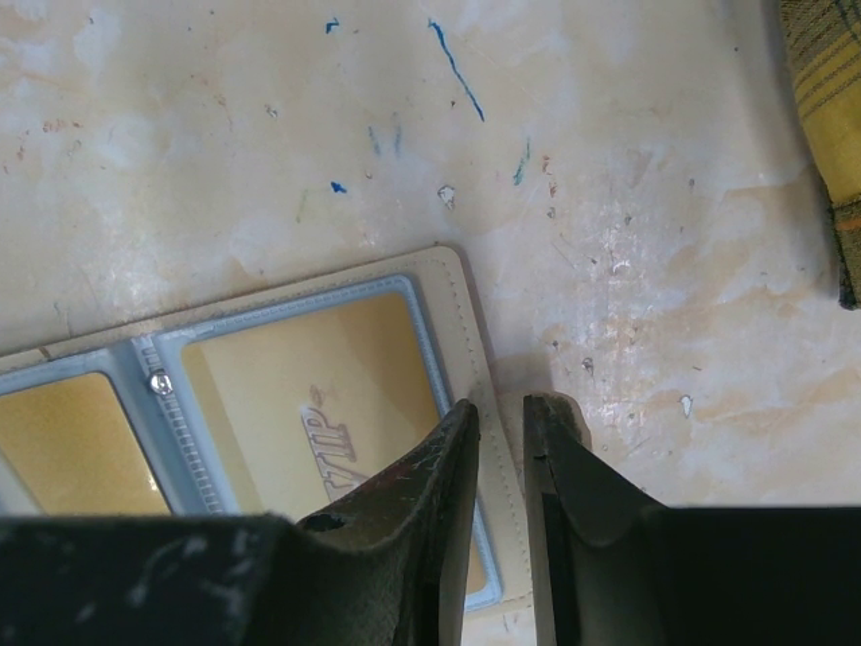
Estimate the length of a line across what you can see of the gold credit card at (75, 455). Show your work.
Actual size ≈ 3.1 cm
Opposite edges: (21, 481), (131, 429)
Size in pixels = √((131 − 21)² + (481 − 429)²) = 122 px
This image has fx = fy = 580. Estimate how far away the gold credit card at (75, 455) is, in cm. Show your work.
Distance = focal length × actual size / size in pixels = 580 × 3.1 / 122 = 14.7 cm
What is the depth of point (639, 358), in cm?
15.6
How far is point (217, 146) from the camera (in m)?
0.13
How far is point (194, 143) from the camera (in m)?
0.13
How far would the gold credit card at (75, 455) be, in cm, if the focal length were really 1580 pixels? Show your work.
Distance = focal length × actual size / size in pixels = 1580 × 3.1 / 122 = 40.1 cm
